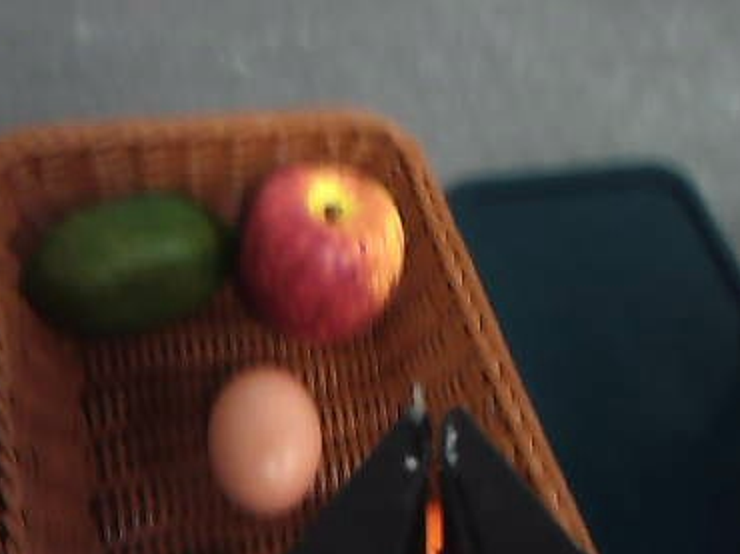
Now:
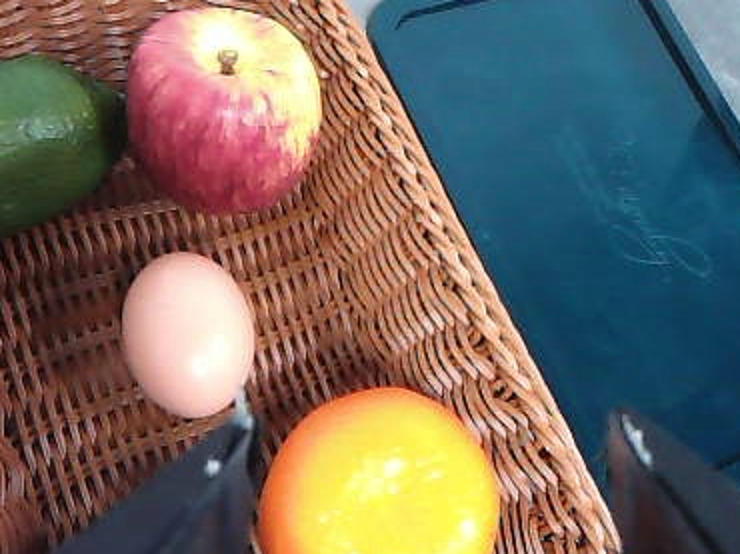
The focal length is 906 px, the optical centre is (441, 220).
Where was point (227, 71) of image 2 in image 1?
[331, 219]
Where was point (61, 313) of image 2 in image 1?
[153, 411]
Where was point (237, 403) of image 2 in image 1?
[296, 509]
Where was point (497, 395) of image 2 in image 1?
hidden
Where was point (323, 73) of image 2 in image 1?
[408, 233]
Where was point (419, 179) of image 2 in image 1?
[481, 328]
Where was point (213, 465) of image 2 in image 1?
on the gripper
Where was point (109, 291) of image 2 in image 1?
[196, 398]
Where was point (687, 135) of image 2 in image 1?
[723, 330]
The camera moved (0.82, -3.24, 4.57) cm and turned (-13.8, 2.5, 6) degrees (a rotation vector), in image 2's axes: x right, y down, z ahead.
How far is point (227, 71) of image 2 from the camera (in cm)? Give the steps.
Match in image 1: (331, 219)
Lens distortion: small
Corrected for the turn = (331, 219) rotated by (13.8, -2.5, -6) degrees = (276, 10)
Shift in y = 10 - 71 = -61 px
Pixels from centre = 10 - 220 = -210 px
Depth = (focal length · move down - pixels from centre · move ahead) / shift = (906 · (-3.24) - (-210) · 4.57) / (-61) = (-2935.44 - (-959.7)) / (-61) = -1975.74 / (-61) = 32.4 cm
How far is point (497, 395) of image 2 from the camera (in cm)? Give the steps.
Match in image 1: hidden, so can't triangulate
Depth by eye ≈ 32.1 cm
